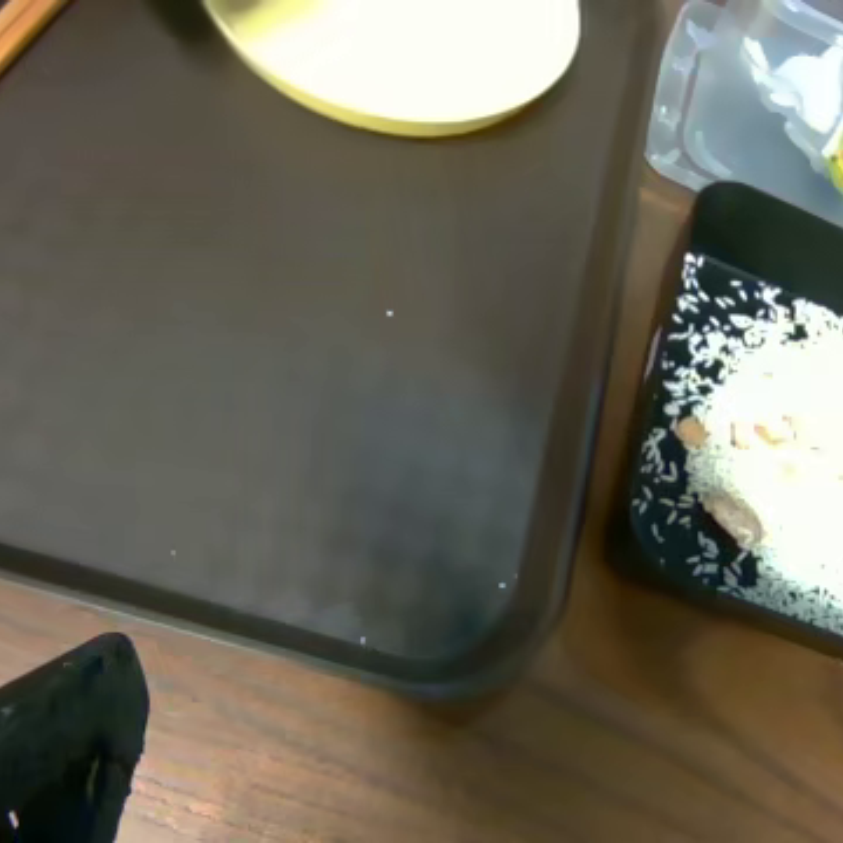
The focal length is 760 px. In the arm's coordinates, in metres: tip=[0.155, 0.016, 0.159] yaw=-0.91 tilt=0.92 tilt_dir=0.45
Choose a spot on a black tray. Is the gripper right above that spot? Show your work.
Black tray: pixel (186, 364)
Where the gripper would land: (365, 754)
Offset right in the image ≈ -0.077 m
Offset up in the image ≈ 0.131 m
Image right, in the arm's axes = (cos(yaw), sin(yaw)) = (cos(-0.91), sin(-0.91)) = (0.614, -0.790)
Image up, in the arm's axes = (-sin(yaw), cos(yaw)) = (0.790, 0.614)
Move = offset right × image right + offset up × image up = -0.077 × (0.614, -0.790) + 0.131 × (0.790, 0.614) = (0.056, 0.141) m
New position = tip + move = (0.155, 0.016) + (0.056, 0.141) = (0.211, 0.157) m
Distance to move = √(0.056² + 0.141²) = 0.152 m
Lined up (within 0.02 m)? 0.152 ≥ 0.02, so no
